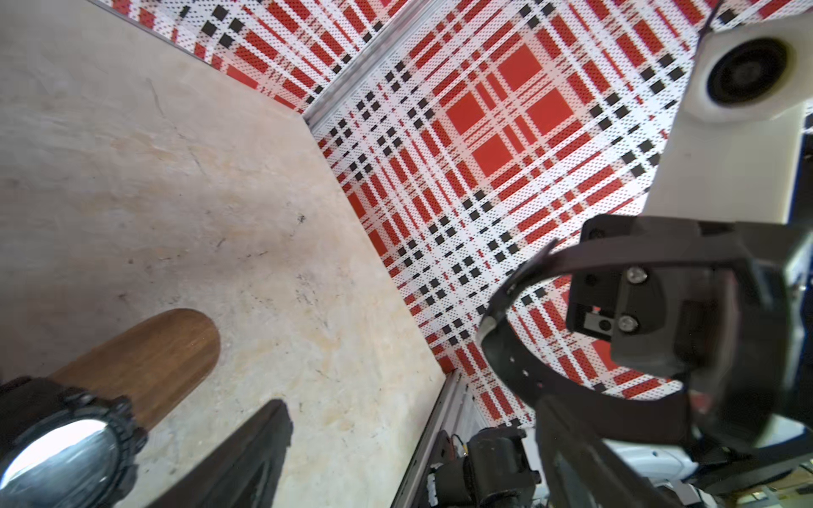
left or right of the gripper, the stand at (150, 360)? left
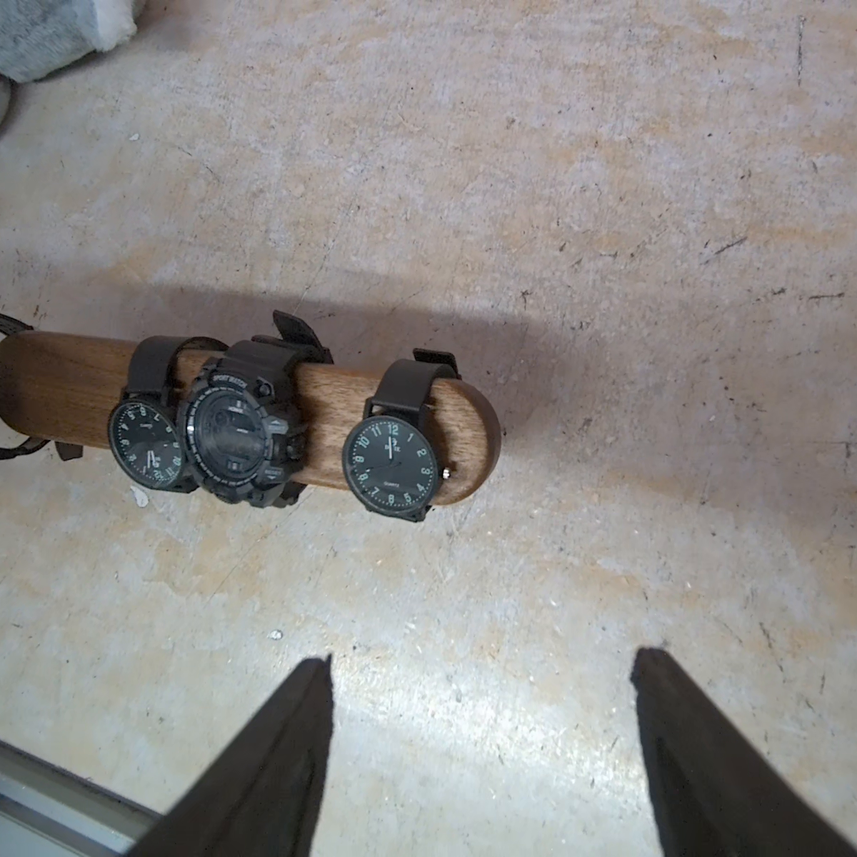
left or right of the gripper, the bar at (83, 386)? left
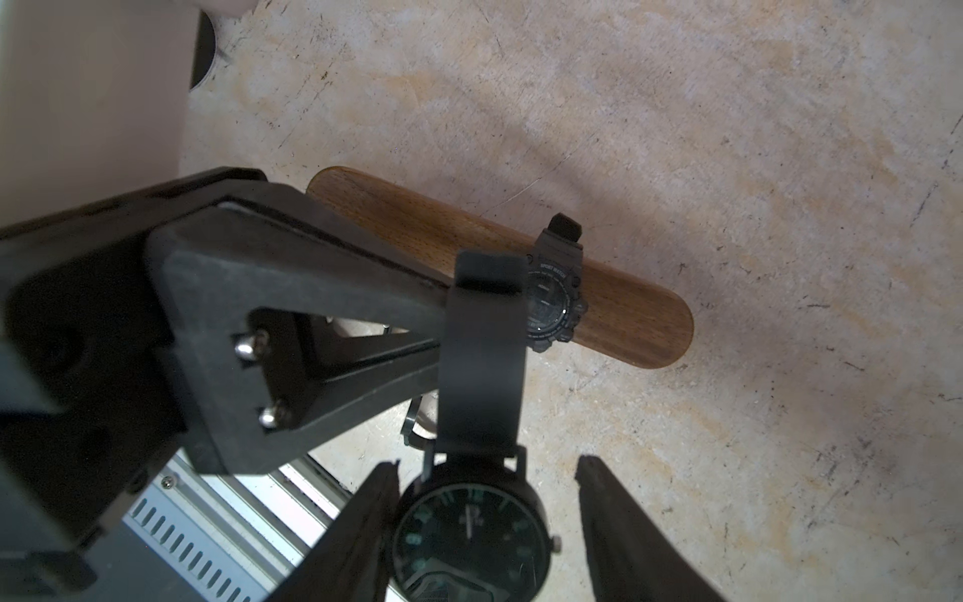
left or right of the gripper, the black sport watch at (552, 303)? right
